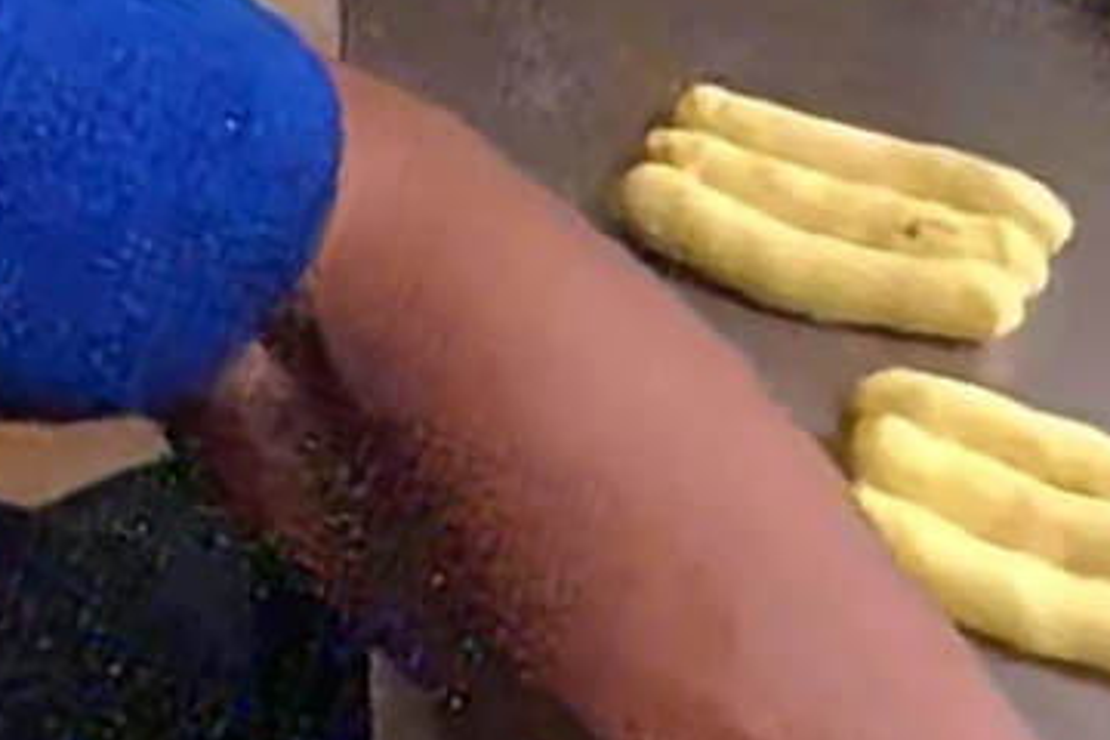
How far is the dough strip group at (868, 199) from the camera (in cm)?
49.9
